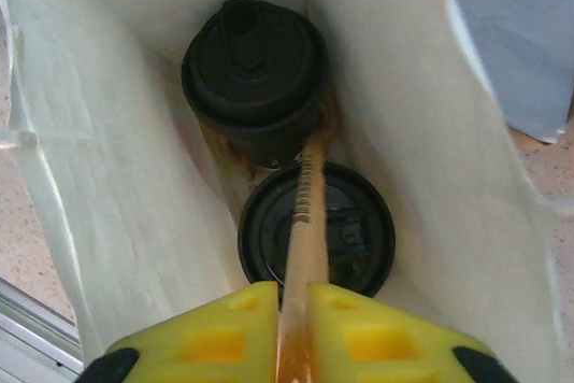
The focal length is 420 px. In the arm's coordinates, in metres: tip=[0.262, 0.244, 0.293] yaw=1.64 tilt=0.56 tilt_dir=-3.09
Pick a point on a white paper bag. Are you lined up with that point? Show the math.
White paper bag: at (103, 155)
Spot straight below the gripper: (290, 237)
Offset right in the picture ~ -0.072 m
Offset up in the picture ~ 0.040 m
Picture right, in the arm's axes = (cos(yaw), sin(yaw)) = (cos(1.64), sin(1.64)) = (-0.069, 0.998)
Picture up, in the arm's axes = (-sin(yaw), cos(yaw)) = (-0.998, -0.069)
Move = offset right * picture right + offset up * picture up = -0.072 * (-0.069, 0.998) + 0.040 * (-0.998, -0.069) = (-0.035, -0.075) m
Goal = tip + move = (0.262, 0.244) + (-0.035, -0.075) = (0.227, 0.169) m
Distance to move = sqrt((-0.035)**2 + (-0.075)**2) = 0.083 m
Lined up (within 0.02 m)? 0.083 >= 0.02, so no
